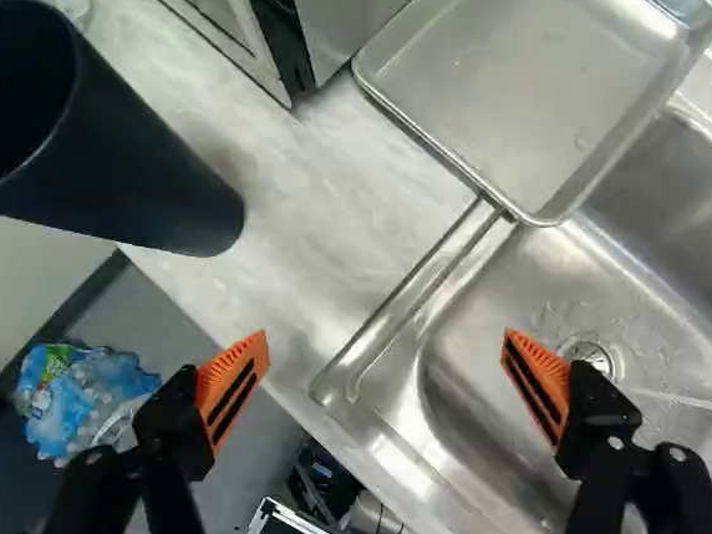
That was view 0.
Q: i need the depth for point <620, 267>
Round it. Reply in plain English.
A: Approximately 0.43 m.
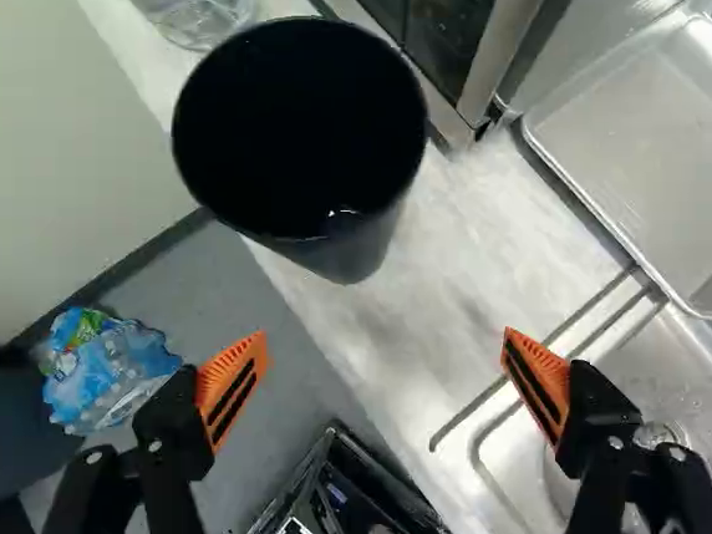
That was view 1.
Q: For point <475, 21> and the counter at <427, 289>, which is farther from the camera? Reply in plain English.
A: The counter at <427, 289>, by depth.
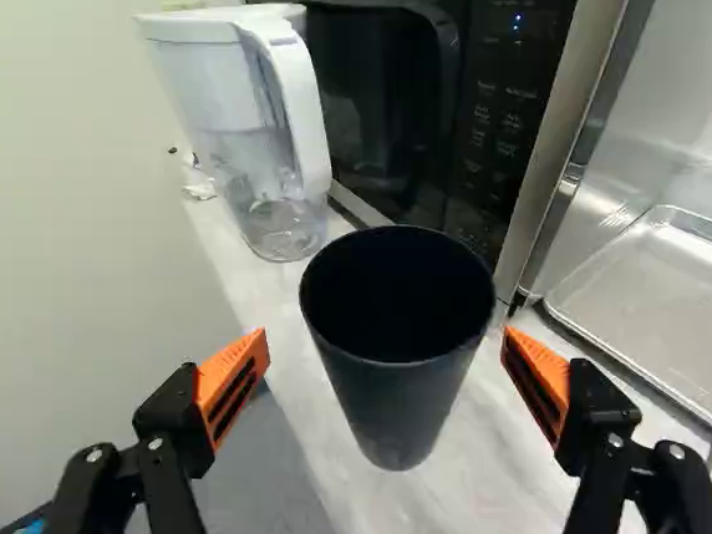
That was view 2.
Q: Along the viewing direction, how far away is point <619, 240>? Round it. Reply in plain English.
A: Roughly 0.35 m from the viewpoint.
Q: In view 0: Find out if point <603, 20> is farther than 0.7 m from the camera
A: No.
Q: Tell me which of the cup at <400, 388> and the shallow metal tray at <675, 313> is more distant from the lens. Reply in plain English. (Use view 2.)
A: The shallow metal tray is further.
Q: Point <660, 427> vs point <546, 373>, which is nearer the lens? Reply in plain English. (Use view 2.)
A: The closer one is point <546, 373>.
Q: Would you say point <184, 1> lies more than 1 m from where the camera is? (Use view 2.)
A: No.
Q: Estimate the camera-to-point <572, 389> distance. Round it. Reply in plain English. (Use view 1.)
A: About 0.11 m from the camera.
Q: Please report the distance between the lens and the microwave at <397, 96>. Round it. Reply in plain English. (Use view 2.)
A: Maybe 0.25 m.
